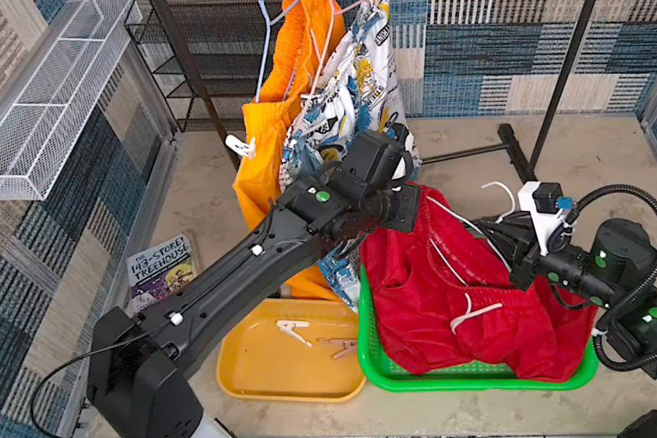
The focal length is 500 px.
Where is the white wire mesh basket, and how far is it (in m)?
(26, 153), 0.721 m
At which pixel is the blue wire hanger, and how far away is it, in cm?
(270, 22), 65.4 cm
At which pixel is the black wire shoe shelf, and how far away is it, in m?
(213, 16), 1.043 m
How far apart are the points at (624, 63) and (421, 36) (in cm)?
47.9
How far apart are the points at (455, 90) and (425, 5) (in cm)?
24.5
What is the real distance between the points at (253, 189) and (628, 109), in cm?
101.1
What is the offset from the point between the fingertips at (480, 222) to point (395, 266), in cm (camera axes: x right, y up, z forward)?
-12.2, -8.0, 7.9
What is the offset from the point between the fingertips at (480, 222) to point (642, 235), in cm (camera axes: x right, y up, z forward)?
15.8, 0.1, -15.3
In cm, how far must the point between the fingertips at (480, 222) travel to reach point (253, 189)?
32.2
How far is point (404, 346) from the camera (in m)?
0.832
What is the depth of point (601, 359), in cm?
58.4
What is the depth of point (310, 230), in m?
0.522
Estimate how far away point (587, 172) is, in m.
1.126
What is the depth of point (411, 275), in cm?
80.6
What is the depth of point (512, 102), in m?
1.244
